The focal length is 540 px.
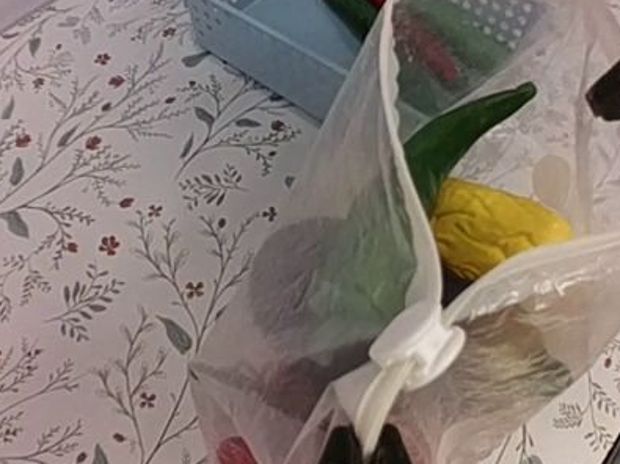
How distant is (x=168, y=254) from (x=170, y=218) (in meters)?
0.031

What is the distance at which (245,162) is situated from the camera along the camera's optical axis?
43.5 centimetres

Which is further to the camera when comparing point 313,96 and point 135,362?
point 313,96

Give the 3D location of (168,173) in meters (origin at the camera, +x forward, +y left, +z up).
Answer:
(0.429, 0.117, 0.047)

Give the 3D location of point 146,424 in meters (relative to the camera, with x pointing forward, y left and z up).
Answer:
(0.335, 0.110, -0.130)

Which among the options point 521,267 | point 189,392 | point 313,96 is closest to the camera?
point 521,267

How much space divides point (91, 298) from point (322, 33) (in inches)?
12.98

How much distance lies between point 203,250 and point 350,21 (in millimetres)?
273

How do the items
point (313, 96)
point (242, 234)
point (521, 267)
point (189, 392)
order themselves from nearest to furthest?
point (521, 267) < point (189, 392) < point (242, 234) < point (313, 96)

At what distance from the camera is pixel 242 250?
0.398 meters

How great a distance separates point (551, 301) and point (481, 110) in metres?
0.131

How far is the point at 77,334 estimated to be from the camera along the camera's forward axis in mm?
362

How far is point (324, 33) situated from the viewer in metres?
0.507

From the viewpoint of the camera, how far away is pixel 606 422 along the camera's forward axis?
13.04 inches

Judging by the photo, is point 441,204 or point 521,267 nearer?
point 521,267

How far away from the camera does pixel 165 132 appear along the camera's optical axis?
44.9cm

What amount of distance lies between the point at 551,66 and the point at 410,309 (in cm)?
17.1

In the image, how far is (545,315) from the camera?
11.9cm

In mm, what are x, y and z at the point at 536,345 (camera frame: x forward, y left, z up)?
(129, -58, -31)

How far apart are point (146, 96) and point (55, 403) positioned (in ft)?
0.916

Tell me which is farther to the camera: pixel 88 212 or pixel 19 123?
pixel 19 123

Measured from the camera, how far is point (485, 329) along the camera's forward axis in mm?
114

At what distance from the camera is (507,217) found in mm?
209
